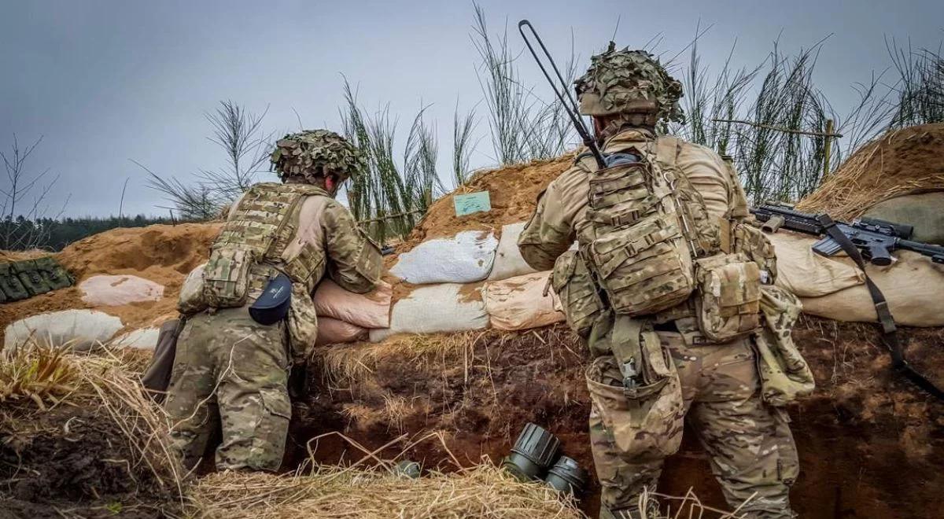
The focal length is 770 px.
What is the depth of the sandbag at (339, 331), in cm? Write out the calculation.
Edge pixels: (317, 330), (368, 330)
Real span ≈ 28.9 cm
Span in pixels = 368 - 317 = 51 px
Distance from the camera = focal length × real span / span in pixels = 770 × 28.9 / 51 = 436.3 cm
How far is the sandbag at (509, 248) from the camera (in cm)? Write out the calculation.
Edge pixels: (511, 223), (511, 277)
Real span ≈ 31.3 cm
Span in pixels = 277 - 223 = 54 px
Distance from the camera = focal length × real span / span in pixels = 770 × 31.3 / 54 = 446.3 cm
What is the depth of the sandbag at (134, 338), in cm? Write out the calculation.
Edge pixels: (110, 341), (157, 341)
Real span ≈ 28.9 cm
Span in pixels = 157 - 110 = 47 px
Distance from the camera = focal length × real span / span in pixels = 770 × 28.9 / 47 = 473.5 cm
